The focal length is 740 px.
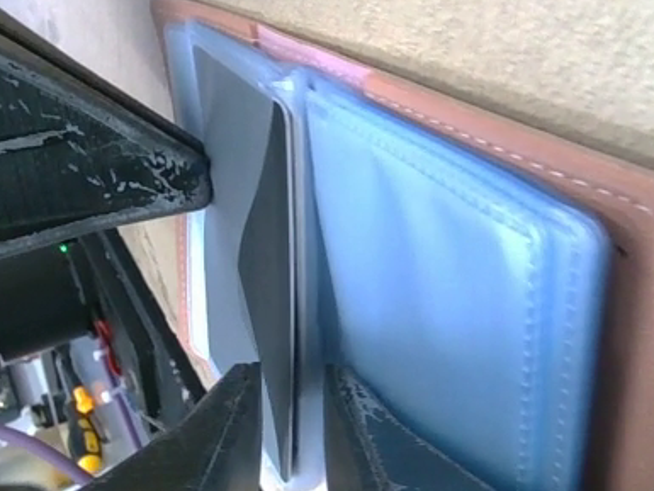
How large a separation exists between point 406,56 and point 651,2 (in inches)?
1.60

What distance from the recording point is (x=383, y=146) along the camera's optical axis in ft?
0.348

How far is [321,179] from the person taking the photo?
127 millimetres

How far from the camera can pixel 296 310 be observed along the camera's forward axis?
142 millimetres

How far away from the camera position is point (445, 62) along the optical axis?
9.7 cm

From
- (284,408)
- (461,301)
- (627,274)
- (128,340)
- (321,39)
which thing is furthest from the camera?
(128,340)

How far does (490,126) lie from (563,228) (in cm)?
1.8

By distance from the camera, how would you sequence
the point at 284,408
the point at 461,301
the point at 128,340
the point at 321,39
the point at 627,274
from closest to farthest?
the point at 627,274
the point at 461,301
the point at 321,39
the point at 284,408
the point at 128,340

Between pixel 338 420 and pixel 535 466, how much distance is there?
0.031 metres

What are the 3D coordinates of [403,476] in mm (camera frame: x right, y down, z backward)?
(9, 27, -85)

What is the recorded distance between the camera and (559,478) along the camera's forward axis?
90 millimetres

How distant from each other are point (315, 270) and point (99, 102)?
65 mm

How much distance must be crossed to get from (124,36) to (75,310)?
0.696 ft

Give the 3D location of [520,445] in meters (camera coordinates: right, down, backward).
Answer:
(0.024, 0.025, -0.094)

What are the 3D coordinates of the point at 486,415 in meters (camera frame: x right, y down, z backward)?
(0.021, 0.023, -0.099)

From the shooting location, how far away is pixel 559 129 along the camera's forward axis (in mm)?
83

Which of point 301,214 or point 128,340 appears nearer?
point 301,214

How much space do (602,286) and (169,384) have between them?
0.294 meters

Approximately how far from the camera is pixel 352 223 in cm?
12.0

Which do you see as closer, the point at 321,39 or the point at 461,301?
the point at 461,301

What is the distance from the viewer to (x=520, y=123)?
0.289 ft

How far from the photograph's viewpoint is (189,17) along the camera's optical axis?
0.563 ft
